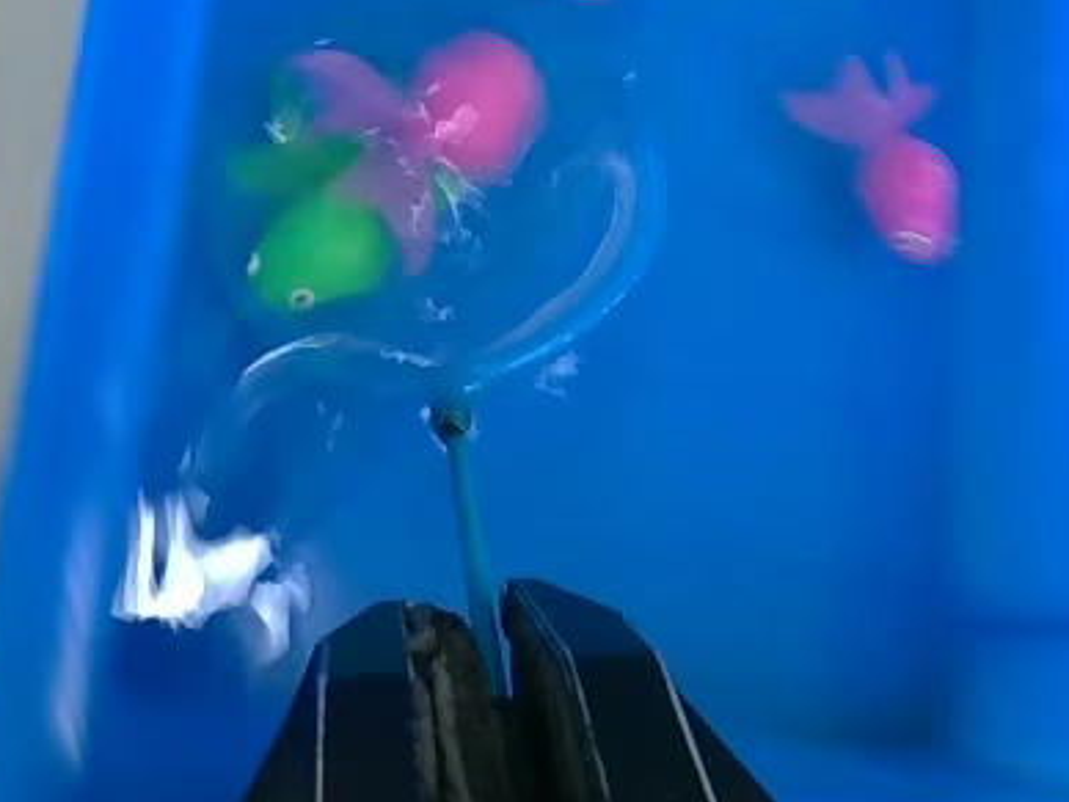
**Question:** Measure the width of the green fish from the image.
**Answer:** 0.020 m

